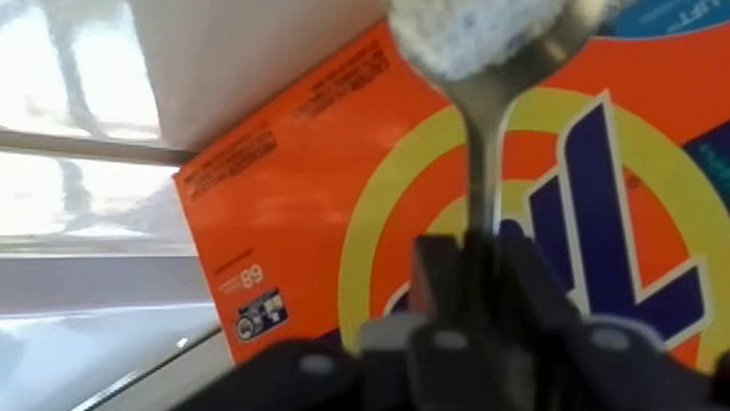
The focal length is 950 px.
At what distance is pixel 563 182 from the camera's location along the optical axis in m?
0.283

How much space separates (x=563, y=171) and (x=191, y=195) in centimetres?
15.4

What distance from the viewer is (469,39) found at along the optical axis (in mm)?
155

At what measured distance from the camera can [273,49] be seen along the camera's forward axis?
0.316 meters

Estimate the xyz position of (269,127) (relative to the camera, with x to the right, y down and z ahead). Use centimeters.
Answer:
(-3.6, -2.9, 34.8)

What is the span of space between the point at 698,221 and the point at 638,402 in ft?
0.530

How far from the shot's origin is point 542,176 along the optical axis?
0.286 metres

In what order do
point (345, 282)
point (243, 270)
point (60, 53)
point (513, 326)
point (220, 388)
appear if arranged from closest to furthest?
point (220, 388), point (513, 326), point (60, 53), point (345, 282), point (243, 270)

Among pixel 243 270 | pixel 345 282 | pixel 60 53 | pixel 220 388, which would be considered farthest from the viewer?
pixel 243 270

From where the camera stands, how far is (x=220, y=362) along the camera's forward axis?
2.076 feet

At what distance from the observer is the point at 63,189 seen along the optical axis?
36.0 cm

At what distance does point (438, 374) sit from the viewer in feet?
0.385

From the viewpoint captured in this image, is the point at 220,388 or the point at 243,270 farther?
the point at 243,270

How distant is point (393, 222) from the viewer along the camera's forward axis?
31.6cm

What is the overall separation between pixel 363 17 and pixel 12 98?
117mm

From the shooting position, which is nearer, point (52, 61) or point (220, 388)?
point (220, 388)

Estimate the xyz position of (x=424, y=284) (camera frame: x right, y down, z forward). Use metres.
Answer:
(0.009, 0.013, 0.155)

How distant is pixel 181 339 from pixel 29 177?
311 millimetres

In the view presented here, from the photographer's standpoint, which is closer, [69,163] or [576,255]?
[576,255]

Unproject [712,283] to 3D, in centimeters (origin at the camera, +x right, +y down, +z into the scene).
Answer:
(9.1, 2.1, 25.8)

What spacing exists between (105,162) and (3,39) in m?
0.100

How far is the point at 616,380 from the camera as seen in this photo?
0.120 metres

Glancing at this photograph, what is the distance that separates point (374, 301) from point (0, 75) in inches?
5.48
